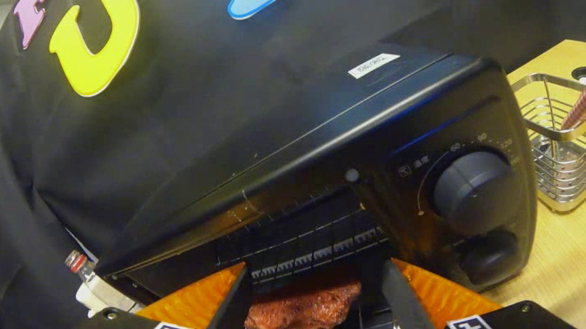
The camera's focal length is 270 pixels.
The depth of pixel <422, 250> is 11.4 centimeters.
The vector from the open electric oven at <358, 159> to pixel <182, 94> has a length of 45.1 centimeters.
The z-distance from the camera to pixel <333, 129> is 9.9 centimeters.
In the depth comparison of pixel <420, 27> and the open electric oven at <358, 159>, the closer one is the open electric oven at <358, 159>.
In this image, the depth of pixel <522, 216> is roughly 10.1 centimeters.
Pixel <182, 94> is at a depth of 45.0 centimeters.
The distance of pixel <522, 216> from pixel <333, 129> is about 11.9 centimeters.
